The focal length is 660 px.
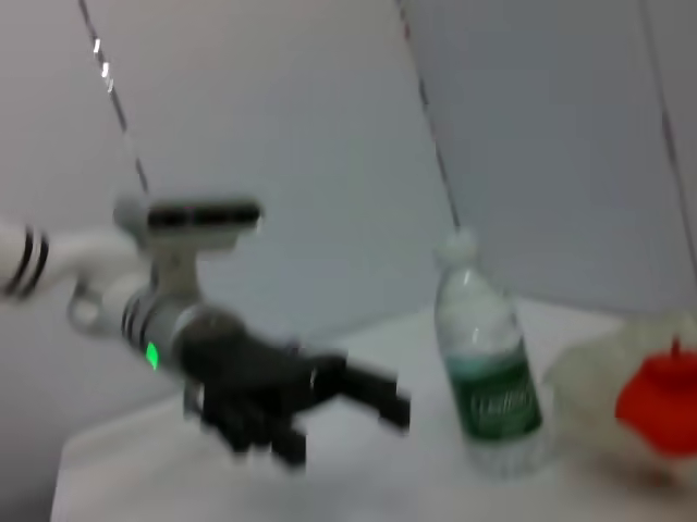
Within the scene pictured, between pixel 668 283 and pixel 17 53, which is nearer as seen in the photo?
pixel 668 283

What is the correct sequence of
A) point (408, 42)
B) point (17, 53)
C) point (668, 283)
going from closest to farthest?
point (668, 283), point (17, 53), point (408, 42)

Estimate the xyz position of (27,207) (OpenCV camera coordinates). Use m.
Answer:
(-0.391, -0.066, 0.793)

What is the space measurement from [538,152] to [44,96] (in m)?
0.580

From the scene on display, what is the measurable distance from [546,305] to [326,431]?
1.141 ft

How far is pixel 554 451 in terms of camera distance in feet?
1.599

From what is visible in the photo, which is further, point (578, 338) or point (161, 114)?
point (161, 114)

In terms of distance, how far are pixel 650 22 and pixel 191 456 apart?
581mm

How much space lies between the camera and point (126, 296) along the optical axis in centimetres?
52.0

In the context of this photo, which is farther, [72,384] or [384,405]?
[72,384]

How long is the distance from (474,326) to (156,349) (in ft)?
0.742

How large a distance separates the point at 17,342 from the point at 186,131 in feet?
1.077

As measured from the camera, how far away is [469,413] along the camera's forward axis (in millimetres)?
463

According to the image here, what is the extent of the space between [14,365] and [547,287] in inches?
25.83

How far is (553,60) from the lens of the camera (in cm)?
68.0

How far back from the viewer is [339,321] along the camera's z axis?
0.928m

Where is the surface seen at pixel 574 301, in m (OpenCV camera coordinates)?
(0.257, 0.046, 0.780)

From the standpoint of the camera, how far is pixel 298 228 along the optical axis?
0.896m

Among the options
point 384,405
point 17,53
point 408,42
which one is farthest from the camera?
point 408,42

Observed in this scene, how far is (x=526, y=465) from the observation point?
466 millimetres

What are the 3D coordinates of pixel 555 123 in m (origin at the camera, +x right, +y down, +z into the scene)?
(0.213, -0.149, 0.708)

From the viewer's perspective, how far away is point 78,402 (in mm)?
831

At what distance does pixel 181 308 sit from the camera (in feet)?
1.565
